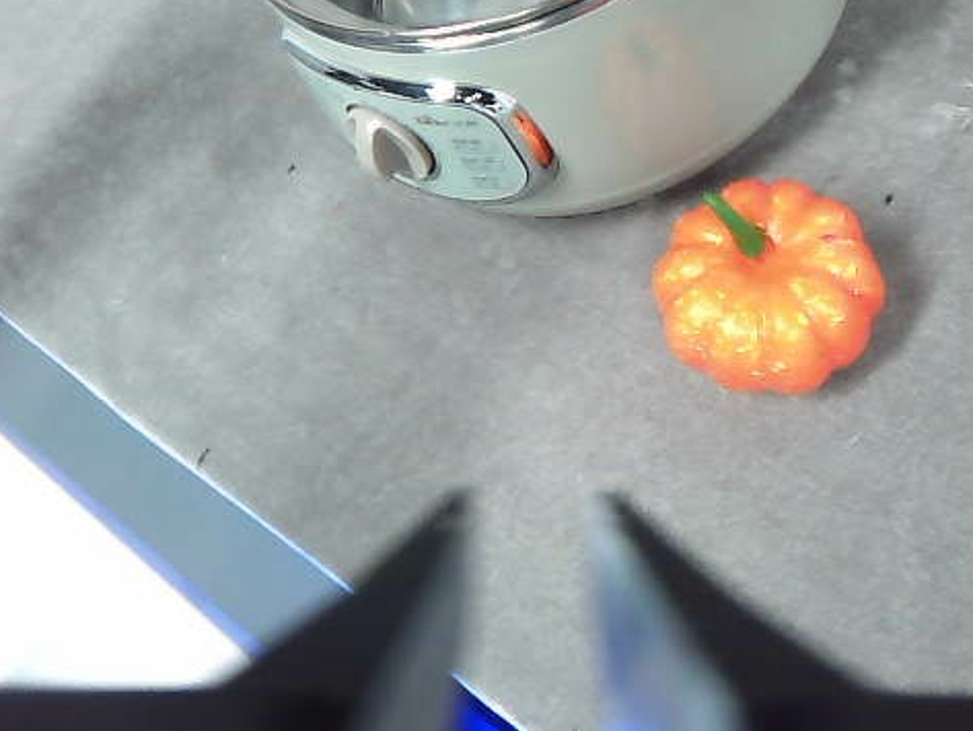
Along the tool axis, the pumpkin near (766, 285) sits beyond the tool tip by 7.7 inches.
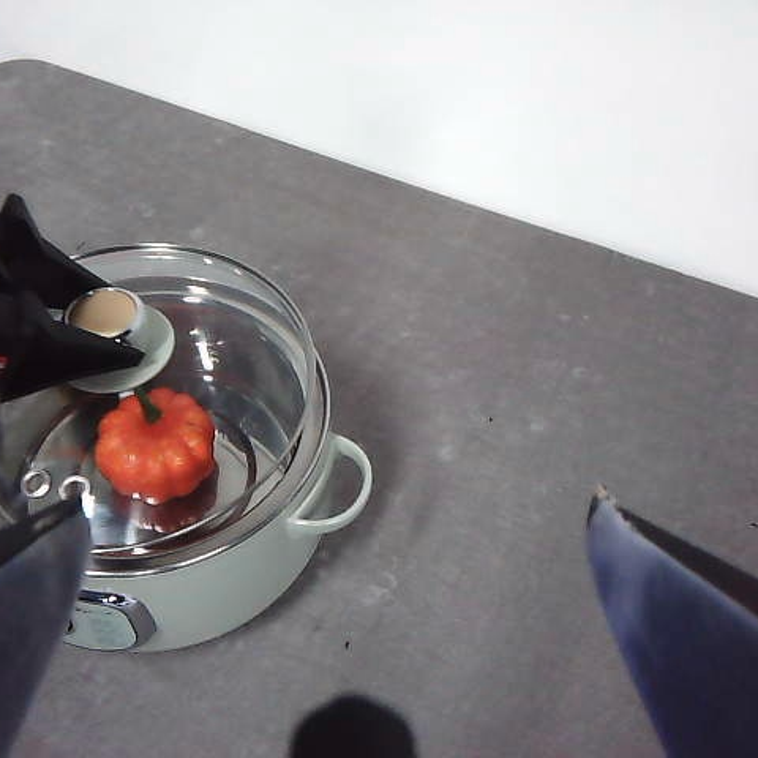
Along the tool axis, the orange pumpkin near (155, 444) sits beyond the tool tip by 12.2 inches.
